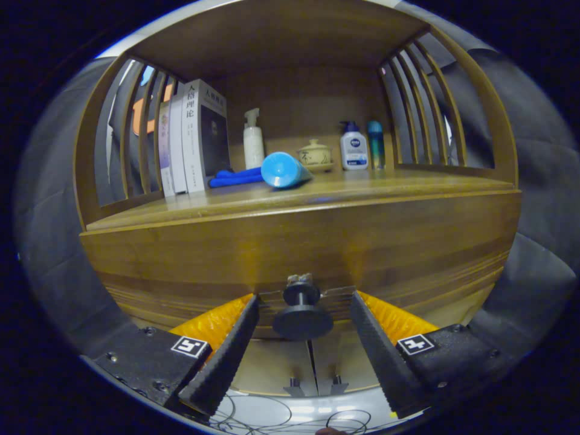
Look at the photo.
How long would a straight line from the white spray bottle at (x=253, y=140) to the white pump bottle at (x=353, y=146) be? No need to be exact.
around 23 cm

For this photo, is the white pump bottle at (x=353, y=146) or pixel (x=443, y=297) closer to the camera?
pixel (x=443, y=297)

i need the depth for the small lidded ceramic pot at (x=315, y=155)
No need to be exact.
around 38 cm

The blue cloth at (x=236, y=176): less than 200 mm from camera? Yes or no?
no

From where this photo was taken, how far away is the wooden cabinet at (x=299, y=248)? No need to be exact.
around 13 cm

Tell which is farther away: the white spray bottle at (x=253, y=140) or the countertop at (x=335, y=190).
the white spray bottle

